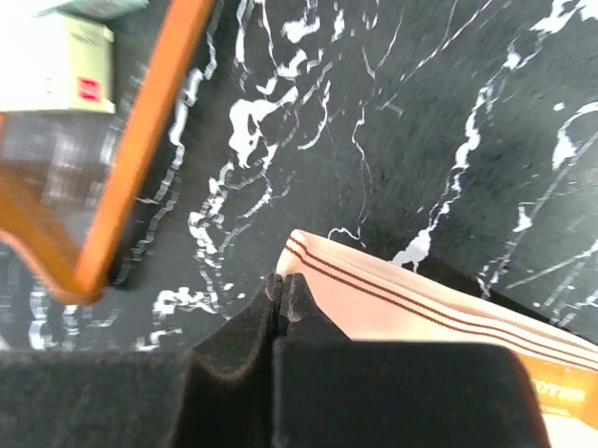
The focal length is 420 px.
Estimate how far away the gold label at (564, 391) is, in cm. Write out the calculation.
Real span ≈ 2.3 cm
Endpoints: (557, 415), (573, 368)
Span in the image = sqrt((573 - 557)^2 + (415 - 368)^2) = 50 px
Depth = focal length * real span / span in the image = 420 * 2.3 / 50 = 19.3 cm
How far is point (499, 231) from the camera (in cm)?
19.3
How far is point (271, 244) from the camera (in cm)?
25.7
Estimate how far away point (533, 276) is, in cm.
18.8
